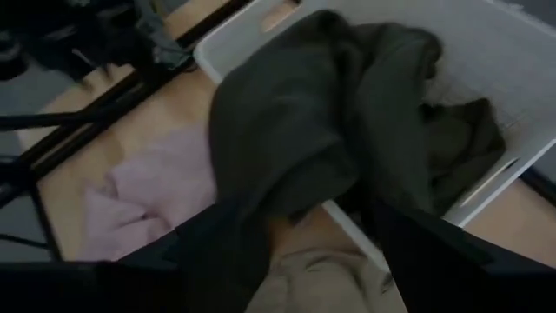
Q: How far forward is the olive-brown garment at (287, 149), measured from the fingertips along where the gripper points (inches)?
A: 5.7 in.
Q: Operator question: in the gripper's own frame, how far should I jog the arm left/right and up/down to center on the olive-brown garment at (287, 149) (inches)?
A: 0.2 in left / 1.0 in down.
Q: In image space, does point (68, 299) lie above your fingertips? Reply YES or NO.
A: NO.
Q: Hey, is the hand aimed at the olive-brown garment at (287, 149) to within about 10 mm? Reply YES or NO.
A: NO.
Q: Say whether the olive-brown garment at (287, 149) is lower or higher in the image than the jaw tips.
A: Higher.
